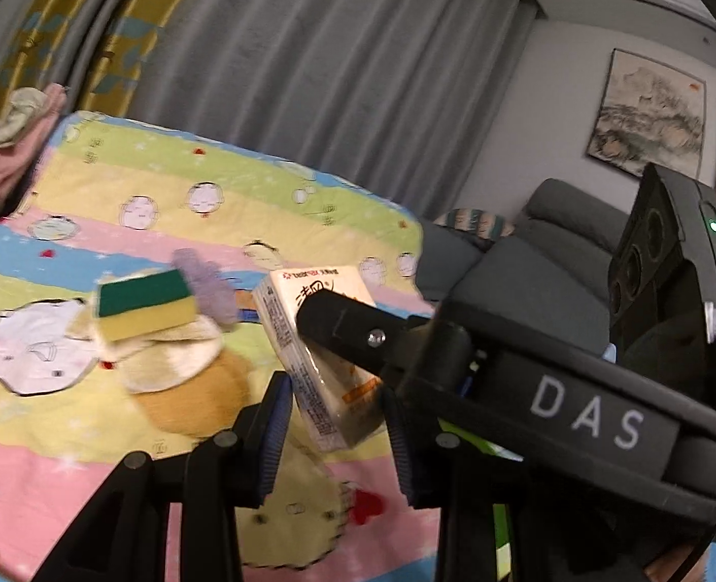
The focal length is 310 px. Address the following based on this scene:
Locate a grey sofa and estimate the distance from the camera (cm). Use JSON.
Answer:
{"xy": [544, 254], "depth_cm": 97.3}

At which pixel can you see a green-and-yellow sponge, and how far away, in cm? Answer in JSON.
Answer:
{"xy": [146, 305], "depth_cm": 21.1}

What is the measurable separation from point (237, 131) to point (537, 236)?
3.723 feet

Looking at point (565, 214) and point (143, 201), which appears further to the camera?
point (565, 214)

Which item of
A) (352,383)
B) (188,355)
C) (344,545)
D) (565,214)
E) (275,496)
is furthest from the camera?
(565,214)

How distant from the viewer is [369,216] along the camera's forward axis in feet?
2.625

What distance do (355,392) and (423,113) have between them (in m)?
1.449

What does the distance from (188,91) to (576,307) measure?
1.391 m

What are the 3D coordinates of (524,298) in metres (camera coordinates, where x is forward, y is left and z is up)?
(0.876, -0.523, -0.018)

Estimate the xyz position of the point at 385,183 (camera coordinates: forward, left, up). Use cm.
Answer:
(134.7, -12.6, 48.6)

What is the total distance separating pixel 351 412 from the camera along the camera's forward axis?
105 mm

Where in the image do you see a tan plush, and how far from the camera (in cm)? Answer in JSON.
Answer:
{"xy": [189, 376], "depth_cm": 22.9}

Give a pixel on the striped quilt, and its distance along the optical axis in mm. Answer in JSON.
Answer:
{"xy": [148, 184], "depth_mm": 488}

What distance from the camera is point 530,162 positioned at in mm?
1278

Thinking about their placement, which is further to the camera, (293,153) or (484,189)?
(484,189)

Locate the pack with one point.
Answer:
(316,346)

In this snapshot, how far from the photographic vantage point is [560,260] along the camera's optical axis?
92.7cm

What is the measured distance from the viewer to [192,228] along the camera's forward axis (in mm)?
548

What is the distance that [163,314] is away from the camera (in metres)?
0.221

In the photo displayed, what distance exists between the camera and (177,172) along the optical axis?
522mm

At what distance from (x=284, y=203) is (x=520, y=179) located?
47.78 inches

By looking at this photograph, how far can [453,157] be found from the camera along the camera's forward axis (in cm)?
143.9
